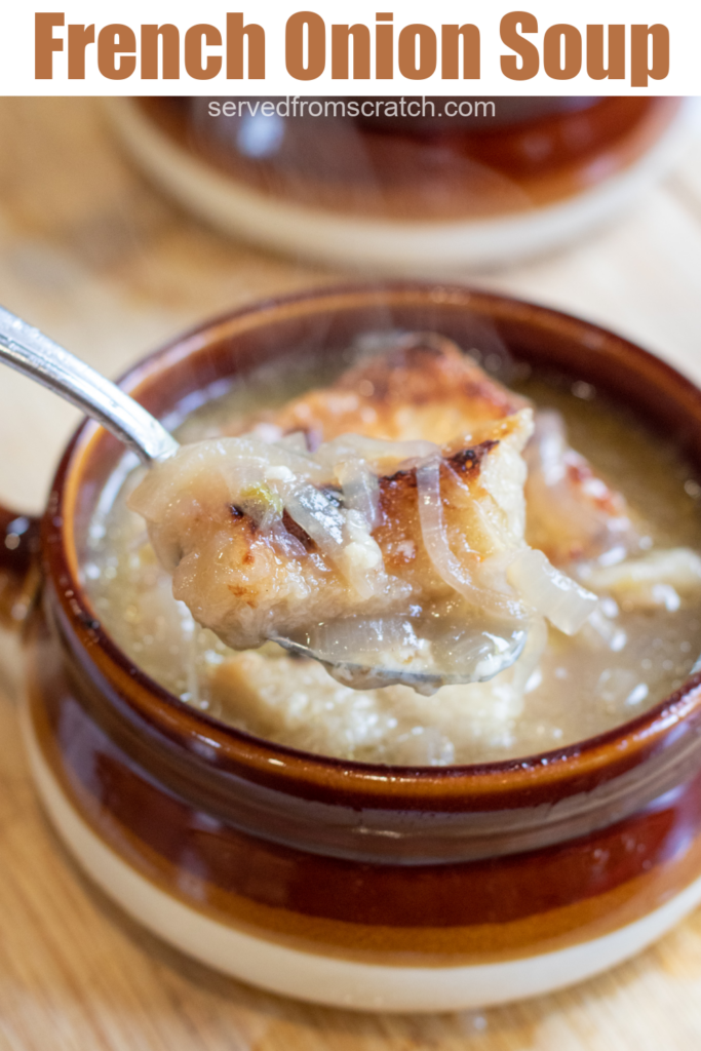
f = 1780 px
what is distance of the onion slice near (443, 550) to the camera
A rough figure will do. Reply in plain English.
The onion slice near (443, 550) sits about 11 inches away.

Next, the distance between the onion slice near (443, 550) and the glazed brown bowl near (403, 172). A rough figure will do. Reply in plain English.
It's about 6 inches.

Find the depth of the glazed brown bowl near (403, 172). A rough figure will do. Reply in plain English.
The camera is 16 inches from the glazed brown bowl near (403, 172).

